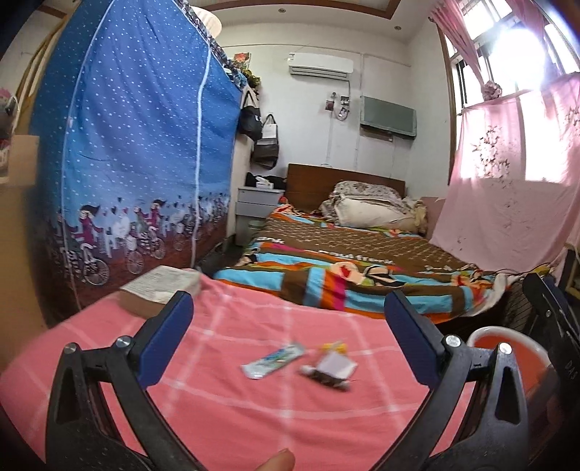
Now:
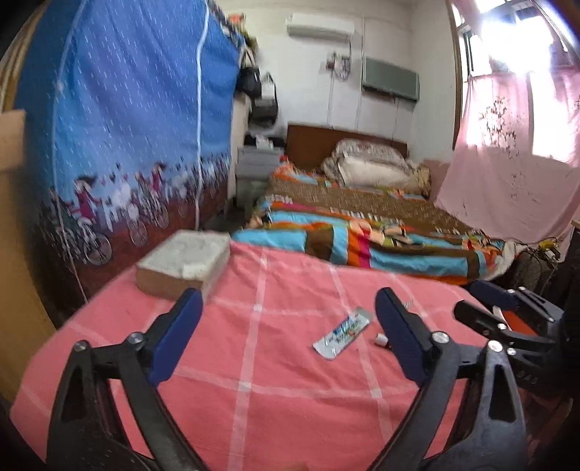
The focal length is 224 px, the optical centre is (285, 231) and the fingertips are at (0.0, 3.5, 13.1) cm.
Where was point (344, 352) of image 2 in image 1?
[269, 376]
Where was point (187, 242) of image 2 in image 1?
[163, 274]
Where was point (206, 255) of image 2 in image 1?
[175, 286]
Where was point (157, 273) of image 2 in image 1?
[135, 296]
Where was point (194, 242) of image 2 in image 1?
[169, 275]
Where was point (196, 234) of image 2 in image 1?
[174, 268]
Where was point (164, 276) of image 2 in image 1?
[141, 299]
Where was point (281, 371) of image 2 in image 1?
[209, 380]
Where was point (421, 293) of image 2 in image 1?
[371, 332]
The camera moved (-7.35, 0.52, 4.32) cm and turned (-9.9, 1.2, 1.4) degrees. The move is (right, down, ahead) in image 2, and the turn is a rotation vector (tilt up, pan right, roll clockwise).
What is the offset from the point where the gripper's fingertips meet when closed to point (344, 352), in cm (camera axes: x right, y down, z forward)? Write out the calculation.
In image 1: (269, 376)
Lens distortion: too large to triangulate
Depth by eye ≈ 17.9 cm
Right of the camera ≈ 5.5 cm
Down from the camera ≈ 11.2 cm
From the fingertips = (right, down, depth) − fingertips = (5.5, 11.2, 17.9) − (0.0, 3.5, 13.1) = (5.5, 7.7, 4.8) cm
If I closed now, would that point be between the fingertips? no
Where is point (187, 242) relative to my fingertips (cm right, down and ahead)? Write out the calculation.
In image 1: (163, 274)
Lens distortion: too large to triangulate
Depth by eye ≈ 29.1 cm
Right of the camera ≈ -13.7 cm
Down from the camera ≈ 1.6 cm
From the fingertips = (right, down, depth) − fingertips = (-13.7, 1.6, 29.1) − (0.0, 3.5, 13.1) = (-13.7, -1.9, 16.0) cm
If I closed now, would that point be between the fingertips? no
